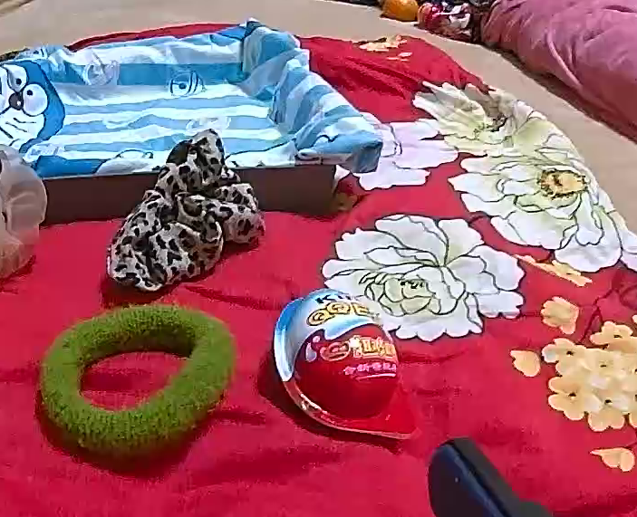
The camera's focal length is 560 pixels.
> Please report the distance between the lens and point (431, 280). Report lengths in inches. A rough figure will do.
It's roughly 12 in from the lens.
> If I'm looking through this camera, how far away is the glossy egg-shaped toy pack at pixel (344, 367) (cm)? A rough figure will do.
Roughly 21 cm.
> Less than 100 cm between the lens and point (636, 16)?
Yes
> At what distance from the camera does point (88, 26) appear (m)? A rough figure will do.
Depth: 0.79 m.
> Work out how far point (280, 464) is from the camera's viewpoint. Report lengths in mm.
198 mm.
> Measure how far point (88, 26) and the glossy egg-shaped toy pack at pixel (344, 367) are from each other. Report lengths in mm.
Roughly 809 mm.
